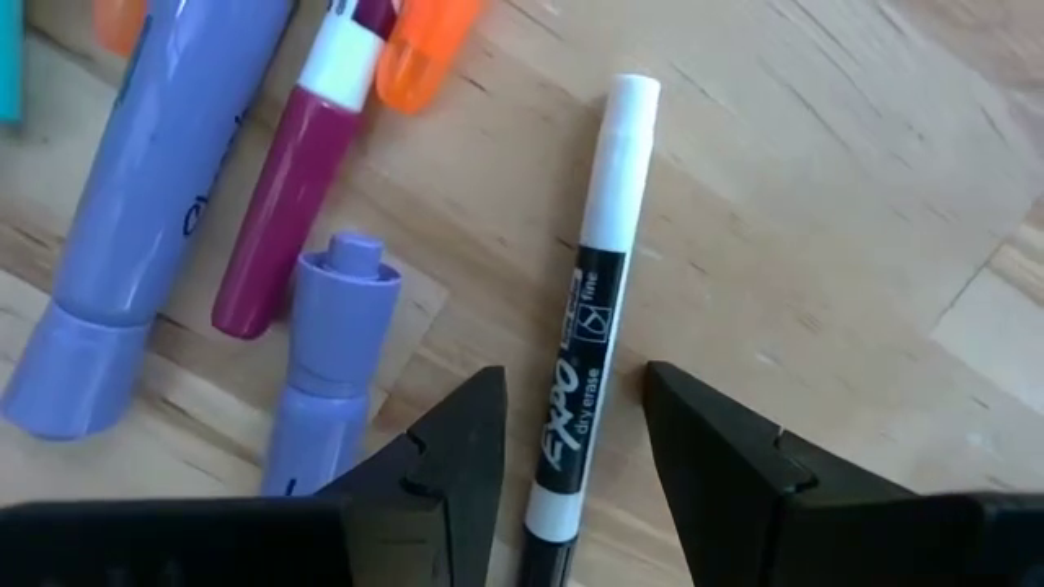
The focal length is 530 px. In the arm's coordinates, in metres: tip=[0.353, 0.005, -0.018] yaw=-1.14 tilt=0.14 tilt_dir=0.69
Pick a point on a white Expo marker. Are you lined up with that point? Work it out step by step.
White Expo marker: at (591, 310)
Where the gripper would land: (581, 384)
Offset right in the image ≈ 0.000 m
Offset up in the image ≈ 0.020 m
Image right, in the arm's axes = (cos(yaw), sin(yaw)) = (cos(-1.14), sin(-1.14)) = (0.418, -0.909)
Image up, in the arm's axes = (-sin(yaw), cos(yaw)) = (0.909, 0.418)
Move = offset right × image right + offset up × image up = 0.000 × (0.418, -0.909) + 0.020 × (0.909, 0.418) = (0.018, 0.008) m
New position = tip + move = (0.353, 0.005) + (0.018, 0.008) = (0.371, 0.013) m
Distance to move = √(0.018² + 0.008²) = 0.01970 m
Lined up (within 0.02 m)? 0.01970 < 0.02, so yes
